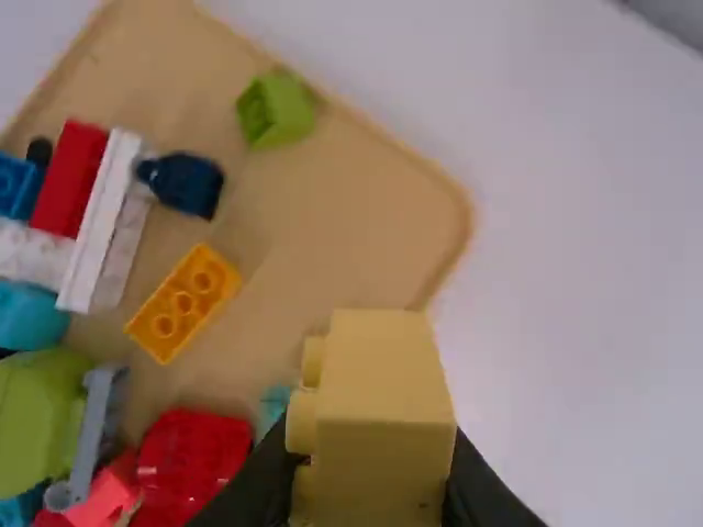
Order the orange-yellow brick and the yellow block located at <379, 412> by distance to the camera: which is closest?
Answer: the yellow block
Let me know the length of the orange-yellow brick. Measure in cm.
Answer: 6.7 cm
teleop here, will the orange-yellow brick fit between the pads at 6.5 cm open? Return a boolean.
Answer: true
